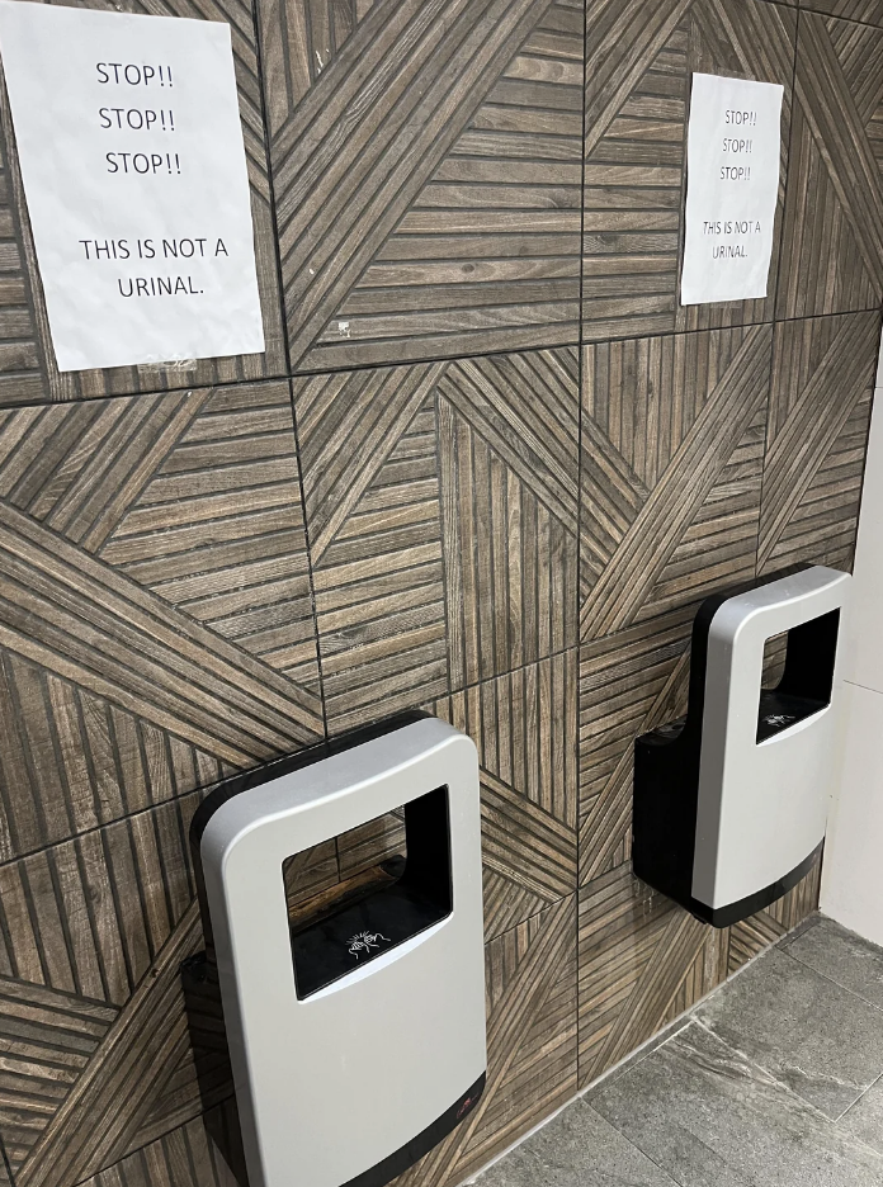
**Give me the depth of the black rectangular opening located at (377, 901). (in cm) Leave out the unit.**
149

**What length does the white printed paper located at (730, 188) have? (in cm) Leave out the unit.**
29

**How long is the black rectangular opening located at (377, 901)? (in cm) Leave out the unit.**
26

